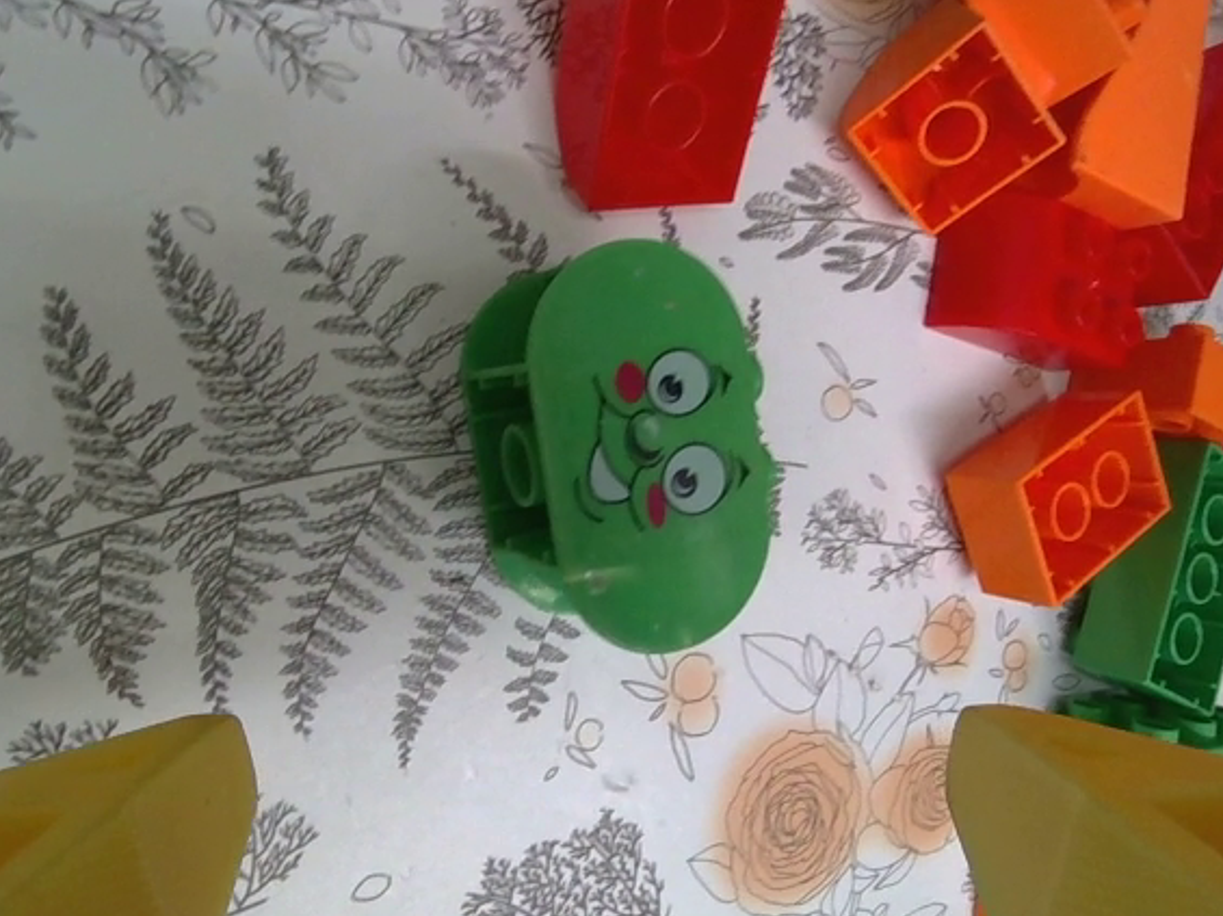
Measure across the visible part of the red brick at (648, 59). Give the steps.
Physical size ~ 3.6 cm
Edges: (562, 52), (767, 69)
Apparent size = sqrt((767 - 562)**2 + (69 - 52)**2) = 206 px
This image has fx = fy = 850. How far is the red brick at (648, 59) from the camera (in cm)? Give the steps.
Depth = focal length * physical size / apparent size = 850 * 3.6 / 206 = 14.9 cm
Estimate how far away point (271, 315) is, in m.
0.133
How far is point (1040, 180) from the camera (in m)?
0.182
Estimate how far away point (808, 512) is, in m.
0.182
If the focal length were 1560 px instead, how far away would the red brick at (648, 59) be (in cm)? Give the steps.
Depth = focal length * physical size / apparent size = 1560 * 3.6 / 206 = 27.3 cm
